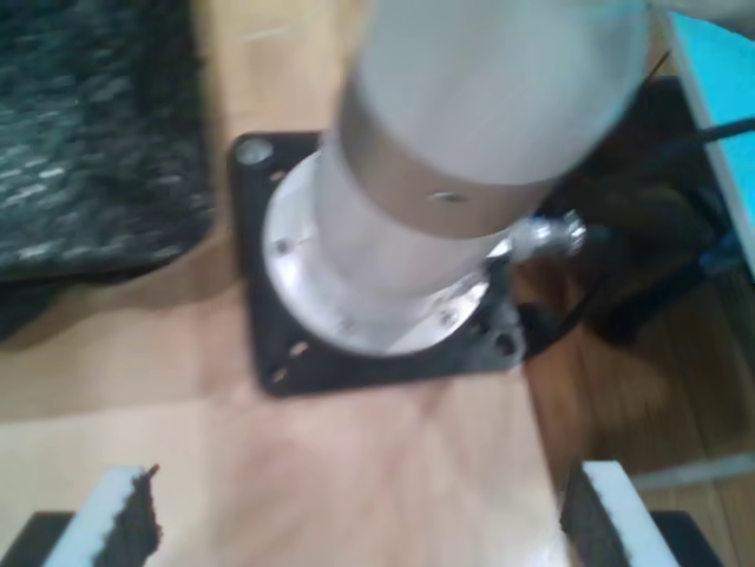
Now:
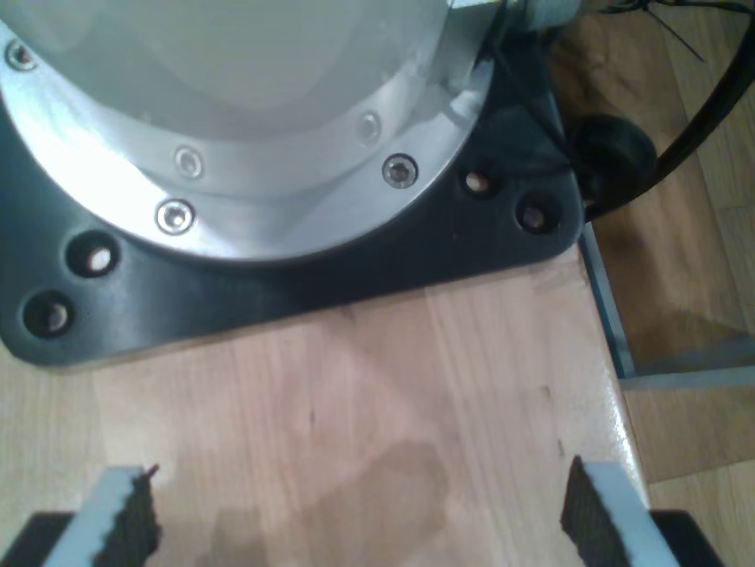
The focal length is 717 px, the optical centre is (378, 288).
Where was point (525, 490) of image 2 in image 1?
[494, 480]
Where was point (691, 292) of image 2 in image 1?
[568, 441]
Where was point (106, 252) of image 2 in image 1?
[305, 344]
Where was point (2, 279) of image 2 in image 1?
[255, 352]
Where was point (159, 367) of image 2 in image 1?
[323, 403]
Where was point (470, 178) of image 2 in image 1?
[475, 325]
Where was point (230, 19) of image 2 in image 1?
moved
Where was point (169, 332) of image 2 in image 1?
[331, 386]
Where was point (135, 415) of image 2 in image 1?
[311, 425]
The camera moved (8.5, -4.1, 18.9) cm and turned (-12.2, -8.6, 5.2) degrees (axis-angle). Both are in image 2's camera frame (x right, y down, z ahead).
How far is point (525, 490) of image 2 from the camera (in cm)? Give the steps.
Match in image 1: (494, 480)
Lens distortion: small
With the camera's turn undone = (494, 480) rotated by (12.2, 8.6, -5.2) degrees = (613, 311)
Shift in y = 311 − 490 = -179 px
Pixels from centre = 311 − 288 = 23 px
Depth = (focal length × move down − pixels from centre × move ahead) / shift = (717 × (-4.1) − 23 × 18.9) / (-179) = (-2939.7 − 434.7) / (-179) = -3374.4 / (-179) = 18.9 cm
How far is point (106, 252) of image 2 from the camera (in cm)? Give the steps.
Match in image 1: (305, 344)
Lens distortion: small
With the camera's turn undone = (305, 344) rotated by (12.2, 8.6, -5.2) degrees = (411, 192)
Shift in x = 411 − 106 = 305 px
Pixels from centre = 411 − 378 = 33 px
Depth = (focal length × move right − pixels from centre × move ahead) / shift = (717 × 8.5 − 33 × 18.9) / 305 = (6094.5 − 623.7) / 305 = 5470.8 / 305 = 17.9 cm
